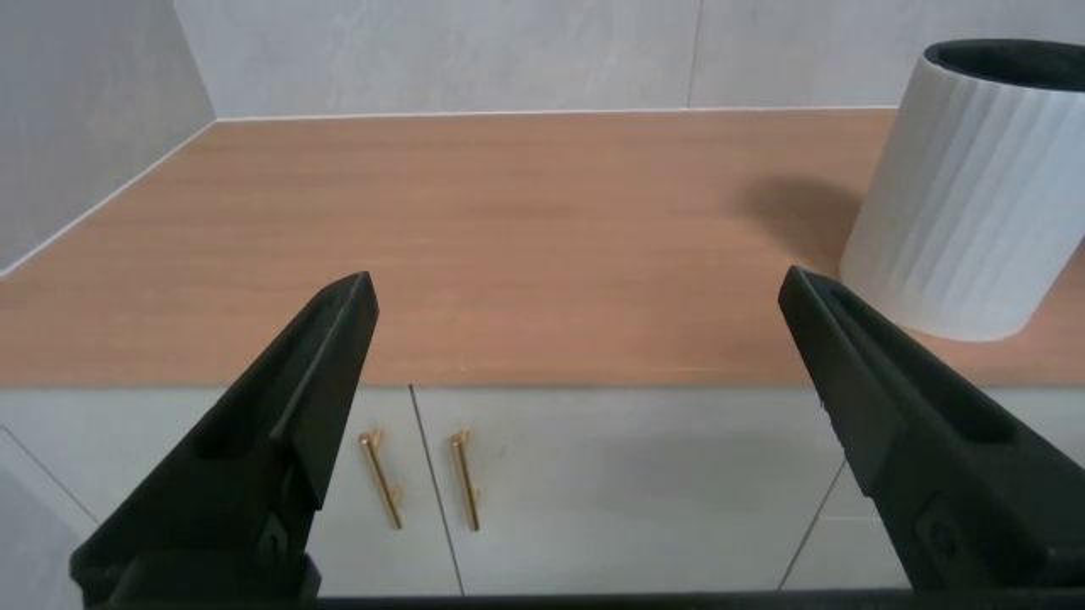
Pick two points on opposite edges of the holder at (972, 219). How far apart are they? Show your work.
Real span ≈ 23.6 cm
Edge pixels: (929, 335), (1040, 41)
Span in pixels = √((1040 - 929)² + (335 - 41)²) = 314 px
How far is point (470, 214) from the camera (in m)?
0.626
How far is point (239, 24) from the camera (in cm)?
82.4
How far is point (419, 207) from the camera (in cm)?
64.5
